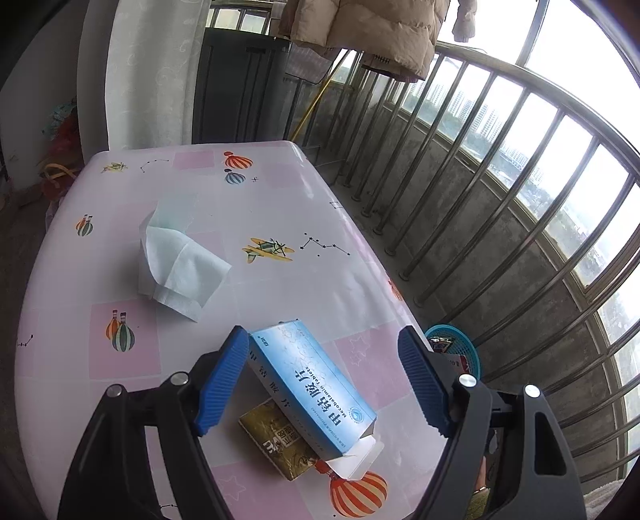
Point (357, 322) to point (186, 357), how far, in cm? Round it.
21 cm
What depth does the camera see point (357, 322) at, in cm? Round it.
31 cm
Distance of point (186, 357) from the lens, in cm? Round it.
22 cm
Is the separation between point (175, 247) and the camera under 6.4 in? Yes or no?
no
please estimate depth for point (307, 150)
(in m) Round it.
1.40 m
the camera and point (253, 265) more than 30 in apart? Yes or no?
no
